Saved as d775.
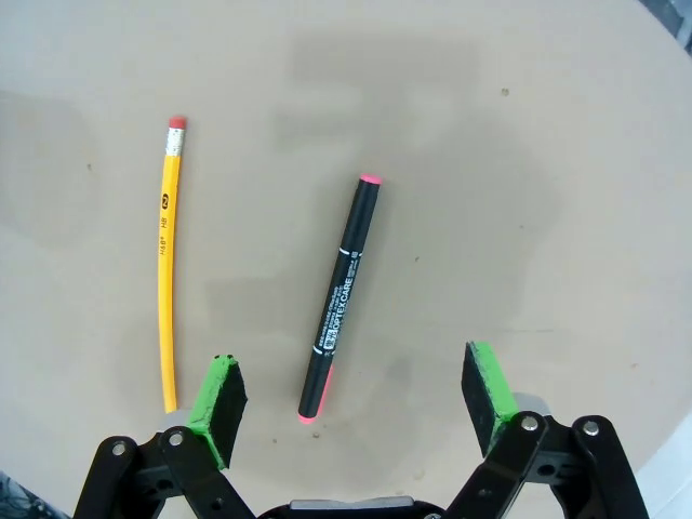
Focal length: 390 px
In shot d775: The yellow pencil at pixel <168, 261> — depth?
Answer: roughly 17.4 cm
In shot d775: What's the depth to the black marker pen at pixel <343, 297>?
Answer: roughly 17.5 cm
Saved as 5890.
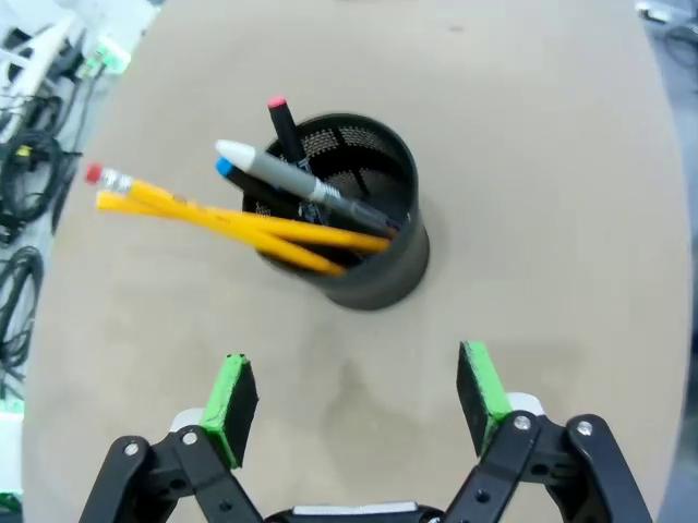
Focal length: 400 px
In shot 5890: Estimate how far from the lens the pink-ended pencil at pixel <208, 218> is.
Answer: roughly 14.6 cm
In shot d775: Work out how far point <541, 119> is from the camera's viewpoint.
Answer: roughly 15.3 cm
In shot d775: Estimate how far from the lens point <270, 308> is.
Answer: roughly 18.7 cm
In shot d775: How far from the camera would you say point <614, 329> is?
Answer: roughly 19.4 cm
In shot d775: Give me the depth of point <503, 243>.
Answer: roughly 17.5 cm
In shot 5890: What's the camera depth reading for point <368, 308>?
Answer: roughly 25.1 cm
